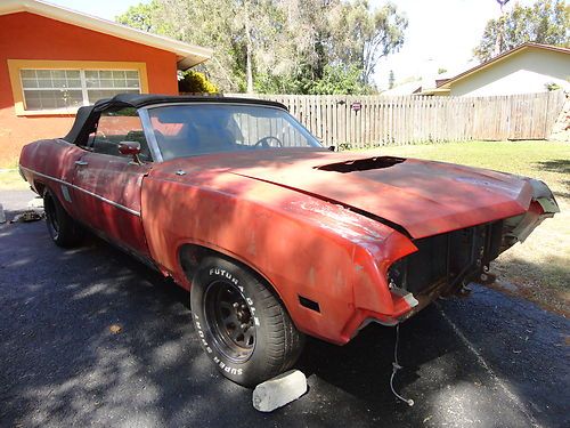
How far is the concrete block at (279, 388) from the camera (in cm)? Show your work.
Edge pixels: (252, 404), (306, 379)
Actual span ≈ 31.6 cm
Apparent span = sqrt((306 - 252)^2 + (404 - 379)^2) = 60 px
Focal length ≈ 410 px
Depth = focal length * actual span / apparent span = 410 * 31.6 / 60 = 215.9 cm
